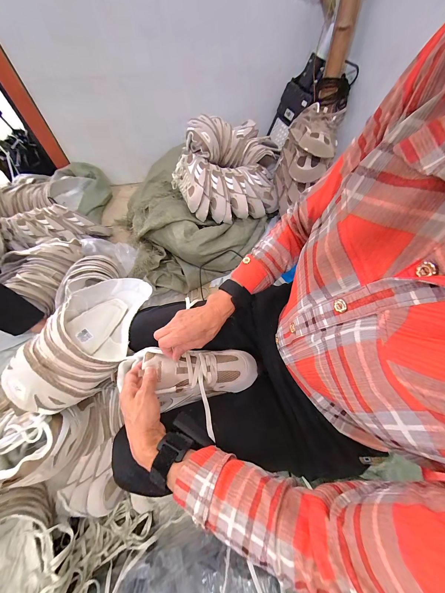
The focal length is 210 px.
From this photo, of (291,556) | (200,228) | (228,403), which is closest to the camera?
(291,556)

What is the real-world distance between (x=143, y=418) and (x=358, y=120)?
1.401 m

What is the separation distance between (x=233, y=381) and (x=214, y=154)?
2.754 ft

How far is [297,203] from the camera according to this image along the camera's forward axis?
329 millimetres

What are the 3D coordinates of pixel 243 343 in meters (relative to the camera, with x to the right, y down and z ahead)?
(0.044, 0.101, 0.456)

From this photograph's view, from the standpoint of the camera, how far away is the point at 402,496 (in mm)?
148

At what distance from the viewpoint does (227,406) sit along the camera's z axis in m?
0.404

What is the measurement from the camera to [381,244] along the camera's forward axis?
170mm

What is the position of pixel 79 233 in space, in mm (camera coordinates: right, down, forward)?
(-638, -281, 942)

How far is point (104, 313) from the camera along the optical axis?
18.75 inches

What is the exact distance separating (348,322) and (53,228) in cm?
112.3

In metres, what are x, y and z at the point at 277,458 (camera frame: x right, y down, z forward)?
(0.091, 0.271, 0.352)

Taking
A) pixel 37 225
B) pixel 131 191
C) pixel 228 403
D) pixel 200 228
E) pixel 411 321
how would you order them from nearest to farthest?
pixel 411 321 → pixel 228 403 → pixel 200 228 → pixel 37 225 → pixel 131 191

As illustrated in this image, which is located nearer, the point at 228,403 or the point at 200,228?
the point at 228,403

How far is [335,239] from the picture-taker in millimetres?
199

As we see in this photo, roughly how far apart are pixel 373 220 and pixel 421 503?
7.72 inches

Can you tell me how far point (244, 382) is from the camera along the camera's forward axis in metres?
0.390

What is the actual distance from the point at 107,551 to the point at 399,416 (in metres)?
0.766

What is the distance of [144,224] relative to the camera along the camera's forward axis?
85.8cm

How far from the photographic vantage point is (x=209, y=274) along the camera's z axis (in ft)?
2.915

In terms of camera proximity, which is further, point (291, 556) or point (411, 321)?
point (291, 556)

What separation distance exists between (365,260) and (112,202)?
1326 millimetres
